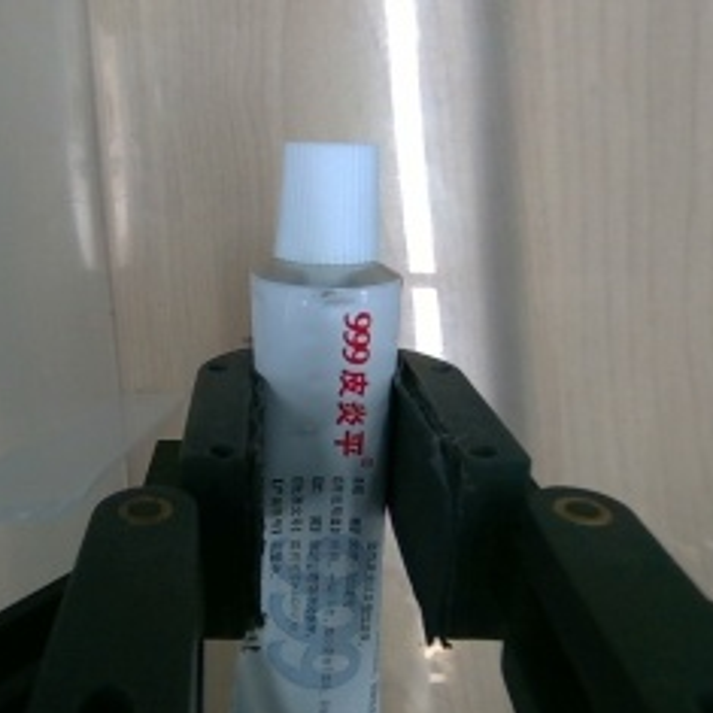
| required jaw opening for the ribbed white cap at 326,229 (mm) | 14 |
